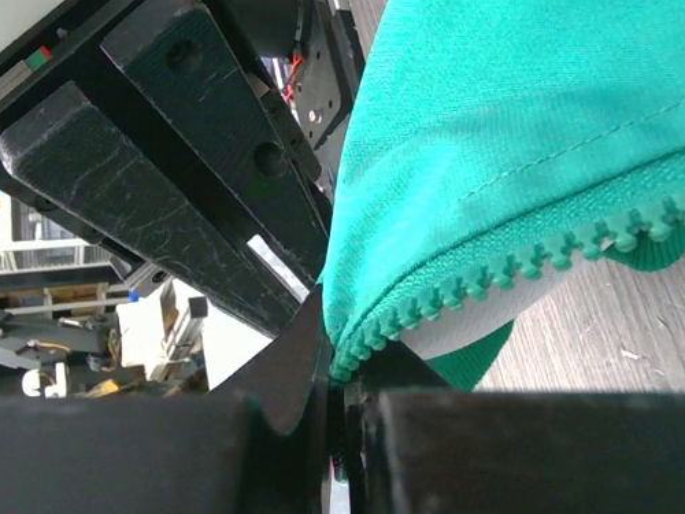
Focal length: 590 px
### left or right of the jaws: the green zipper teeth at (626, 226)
right

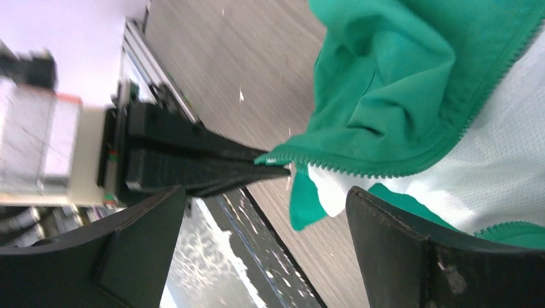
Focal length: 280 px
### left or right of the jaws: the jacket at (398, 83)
right

